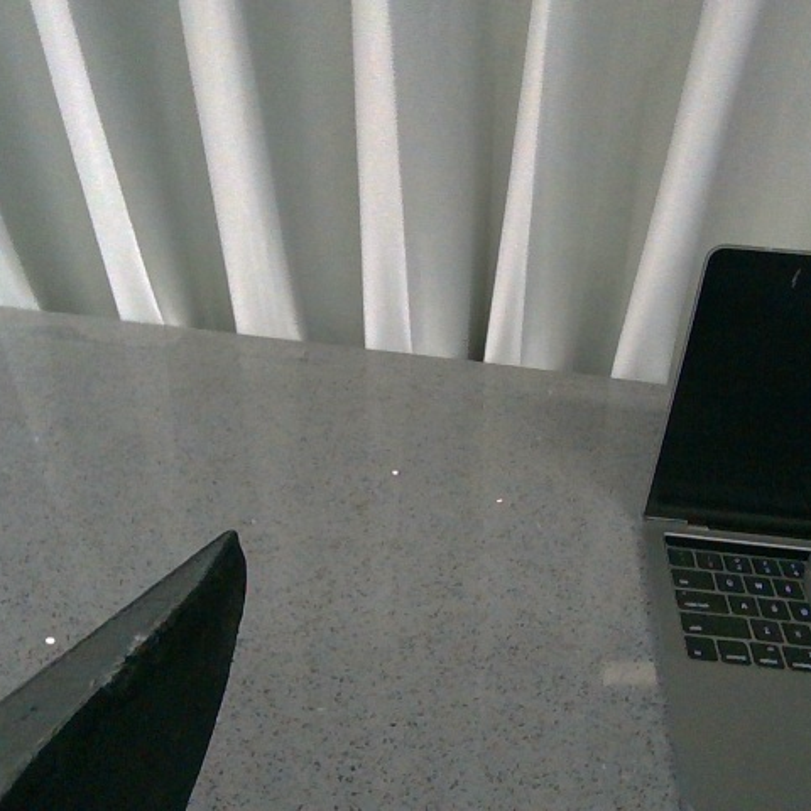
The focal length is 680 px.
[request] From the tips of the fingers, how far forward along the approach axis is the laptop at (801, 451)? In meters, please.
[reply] 0.298 m more.
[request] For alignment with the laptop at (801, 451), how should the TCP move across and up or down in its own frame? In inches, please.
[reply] The gripper should go 8.7 in right and 6.9 in down.
